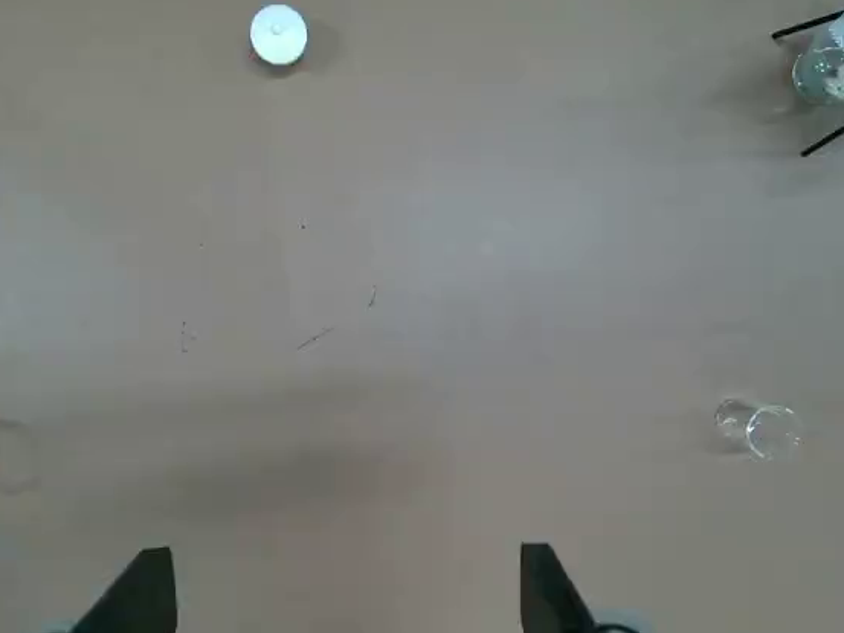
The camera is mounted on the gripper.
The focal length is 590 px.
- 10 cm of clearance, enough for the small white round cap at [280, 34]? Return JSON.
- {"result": true}
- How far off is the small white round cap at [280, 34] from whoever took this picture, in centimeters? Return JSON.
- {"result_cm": 54.1}
